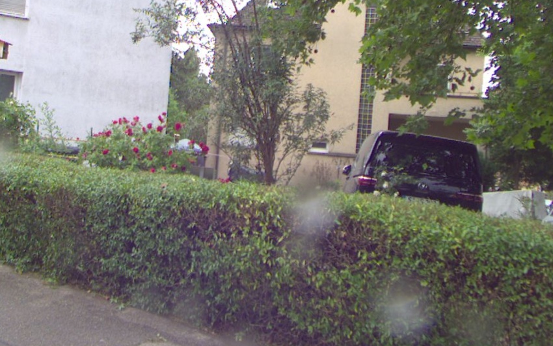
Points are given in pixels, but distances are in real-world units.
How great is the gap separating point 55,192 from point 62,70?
9.32 m

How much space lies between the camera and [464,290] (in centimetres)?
396

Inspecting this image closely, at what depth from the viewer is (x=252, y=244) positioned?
476 cm

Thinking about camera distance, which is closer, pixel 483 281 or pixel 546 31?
pixel 483 281

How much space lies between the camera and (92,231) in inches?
206

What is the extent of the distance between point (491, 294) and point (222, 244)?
1.75 metres

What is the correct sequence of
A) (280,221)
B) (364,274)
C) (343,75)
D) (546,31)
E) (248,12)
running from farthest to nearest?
(343,75) → (248,12) → (546,31) → (280,221) → (364,274)

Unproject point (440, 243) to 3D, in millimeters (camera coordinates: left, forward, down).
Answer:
(-933, 3905, 389)

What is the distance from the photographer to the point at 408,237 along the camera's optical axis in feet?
13.0

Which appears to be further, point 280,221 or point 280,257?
point 280,257

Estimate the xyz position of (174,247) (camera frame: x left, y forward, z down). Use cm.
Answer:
(79, 486, 55)

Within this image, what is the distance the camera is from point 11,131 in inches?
326

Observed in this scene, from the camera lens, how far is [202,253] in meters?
5.03

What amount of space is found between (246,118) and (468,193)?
13.7ft

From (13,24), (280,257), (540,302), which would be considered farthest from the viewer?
(13,24)

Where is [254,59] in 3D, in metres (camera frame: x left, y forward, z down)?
(0.25, 6.90, -1.17)

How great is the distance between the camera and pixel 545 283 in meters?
3.67

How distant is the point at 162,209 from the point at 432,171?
582cm

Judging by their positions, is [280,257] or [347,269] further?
[280,257]

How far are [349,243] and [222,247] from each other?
90cm

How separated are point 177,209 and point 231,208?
438 millimetres

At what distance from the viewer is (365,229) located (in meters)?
4.16

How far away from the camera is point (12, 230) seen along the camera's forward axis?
5834 mm
